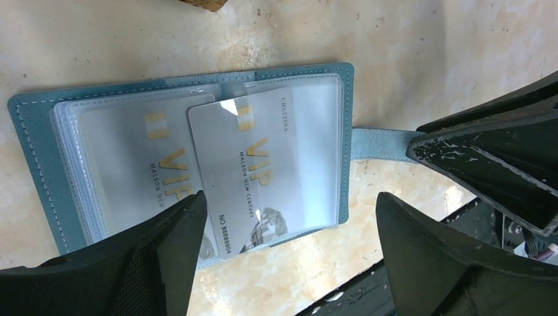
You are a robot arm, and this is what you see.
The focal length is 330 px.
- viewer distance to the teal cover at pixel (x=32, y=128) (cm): 13.5
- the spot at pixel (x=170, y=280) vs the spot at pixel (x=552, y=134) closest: spot at pixel (x=170, y=280)
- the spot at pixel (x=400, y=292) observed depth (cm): 11.3
